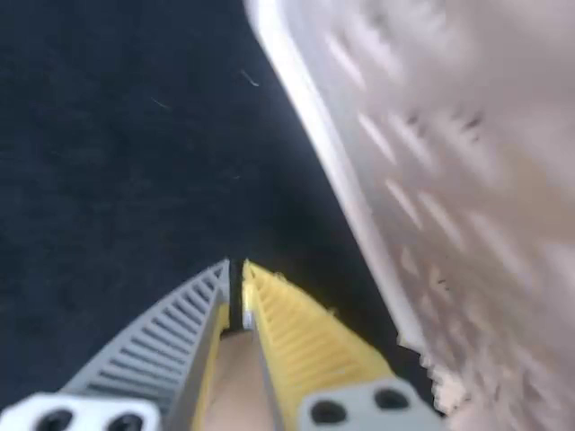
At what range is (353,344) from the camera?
94 millimetres

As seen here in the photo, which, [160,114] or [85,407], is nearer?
[85,407]

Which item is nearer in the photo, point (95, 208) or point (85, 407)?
point (85, 407)

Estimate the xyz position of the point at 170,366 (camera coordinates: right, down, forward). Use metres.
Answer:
(-0.023, 0.033, 0.087)

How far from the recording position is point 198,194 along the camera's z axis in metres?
0.139

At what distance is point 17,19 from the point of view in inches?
4.77

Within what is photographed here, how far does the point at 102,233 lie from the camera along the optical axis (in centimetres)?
14.0

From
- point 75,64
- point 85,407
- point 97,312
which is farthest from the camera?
point 97,312

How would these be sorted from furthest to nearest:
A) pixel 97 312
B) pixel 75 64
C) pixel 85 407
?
pixel 97 312 → pixel 75 64 → pixel 85 407

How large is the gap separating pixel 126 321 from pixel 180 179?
0.057m

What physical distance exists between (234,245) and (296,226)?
23 millimetres

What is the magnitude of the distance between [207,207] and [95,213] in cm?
3.7

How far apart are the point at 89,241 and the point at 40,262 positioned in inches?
0.73

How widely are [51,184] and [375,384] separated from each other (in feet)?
0.381

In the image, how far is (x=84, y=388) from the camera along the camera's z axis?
78 millimetres

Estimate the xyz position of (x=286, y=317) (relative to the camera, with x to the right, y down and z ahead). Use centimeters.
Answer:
(0.2, 2.7, 10.4)

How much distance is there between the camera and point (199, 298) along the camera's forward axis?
110 mm

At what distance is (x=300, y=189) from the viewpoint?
0.461 ft

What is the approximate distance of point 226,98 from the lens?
0.130 m

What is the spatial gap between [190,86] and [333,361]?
91 millimetres

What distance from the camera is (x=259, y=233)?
14.4 cm

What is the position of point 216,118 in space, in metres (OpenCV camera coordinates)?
(-0.020, -0.030, 0.132)

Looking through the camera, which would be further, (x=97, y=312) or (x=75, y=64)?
(x=97, y=312)
